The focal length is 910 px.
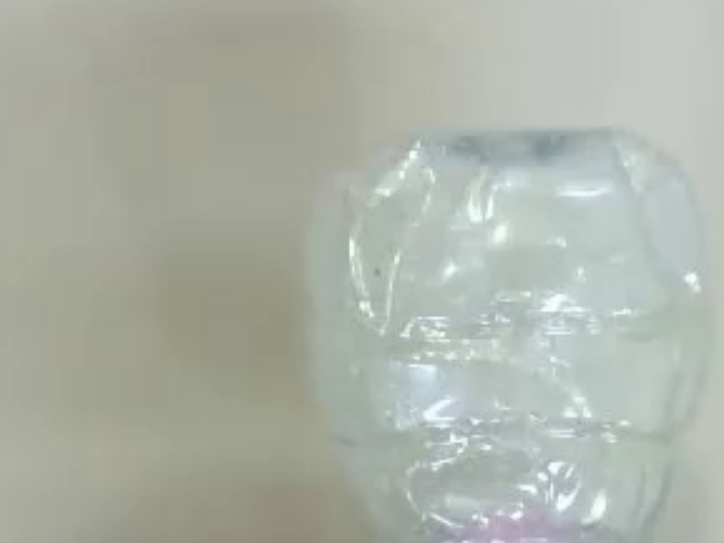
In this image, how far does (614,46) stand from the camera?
0.690 ft

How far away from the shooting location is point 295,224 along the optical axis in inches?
8.78

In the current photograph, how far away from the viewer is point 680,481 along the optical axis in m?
0.252

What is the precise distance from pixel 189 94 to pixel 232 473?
0.103 meters

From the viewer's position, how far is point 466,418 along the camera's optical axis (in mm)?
115

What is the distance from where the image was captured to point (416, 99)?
214mm

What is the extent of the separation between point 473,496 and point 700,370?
0.148 metres

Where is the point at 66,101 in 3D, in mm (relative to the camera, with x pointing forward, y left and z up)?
(211, 71, 42)

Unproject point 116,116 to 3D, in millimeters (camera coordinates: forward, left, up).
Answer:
(212, 59, 38)

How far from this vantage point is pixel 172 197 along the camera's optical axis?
8.64 inches

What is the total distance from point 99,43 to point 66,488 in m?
0.122

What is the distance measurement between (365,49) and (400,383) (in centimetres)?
11.4

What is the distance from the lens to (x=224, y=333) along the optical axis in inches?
9.11

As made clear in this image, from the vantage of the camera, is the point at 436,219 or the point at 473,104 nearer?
the point at 436,219

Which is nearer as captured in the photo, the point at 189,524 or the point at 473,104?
the point at 473,104

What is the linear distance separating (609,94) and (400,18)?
5.4 cm

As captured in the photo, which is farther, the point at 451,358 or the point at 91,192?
the point at 91,192

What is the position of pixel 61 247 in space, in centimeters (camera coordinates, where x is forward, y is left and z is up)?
(22.2, 7.6, 0.7)

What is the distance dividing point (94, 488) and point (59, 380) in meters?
0.034

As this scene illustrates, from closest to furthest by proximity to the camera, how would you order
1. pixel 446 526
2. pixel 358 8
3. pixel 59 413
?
1. pixel 446 526
2. pixel 358 8
3. pixel 59 413

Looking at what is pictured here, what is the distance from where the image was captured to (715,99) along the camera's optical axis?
0.215 meters

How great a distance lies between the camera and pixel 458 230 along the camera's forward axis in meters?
0.121

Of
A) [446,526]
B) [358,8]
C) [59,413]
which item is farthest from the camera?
[59,413]
